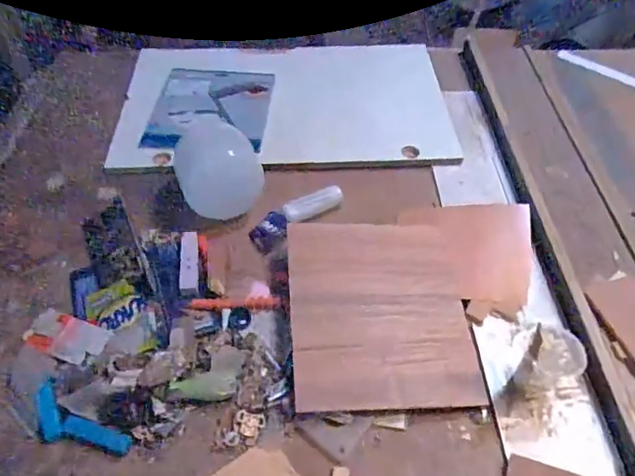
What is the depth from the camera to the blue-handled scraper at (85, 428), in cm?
62.1
